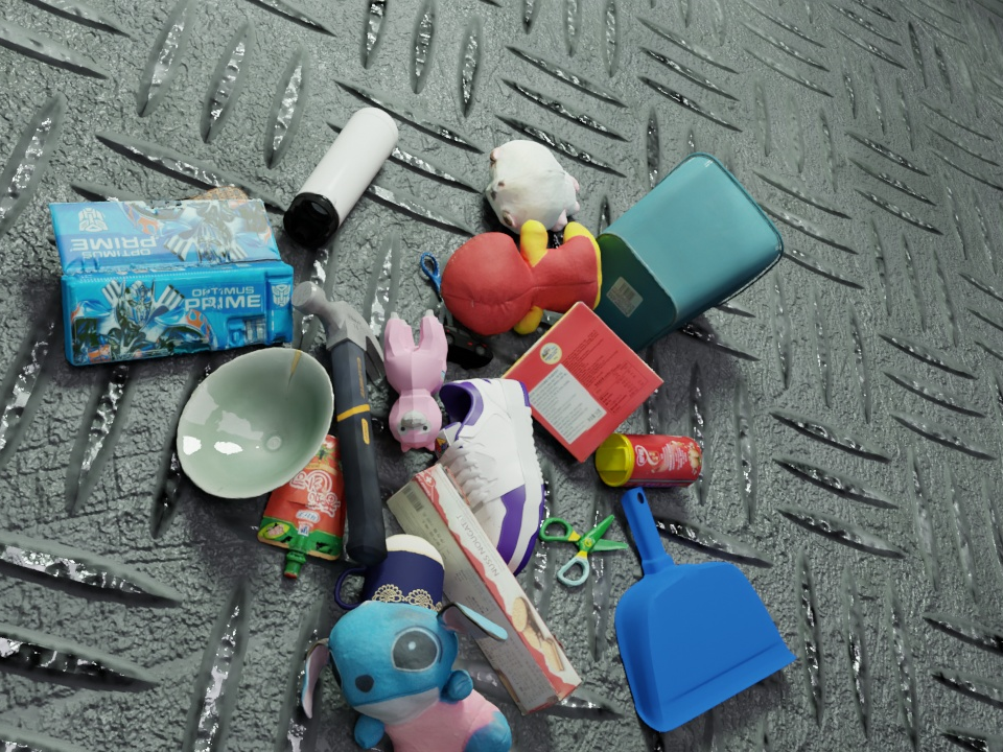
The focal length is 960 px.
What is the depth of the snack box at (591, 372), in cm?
118.5
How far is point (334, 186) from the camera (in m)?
1.157
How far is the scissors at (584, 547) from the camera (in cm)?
114.4
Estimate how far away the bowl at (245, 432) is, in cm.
99.1
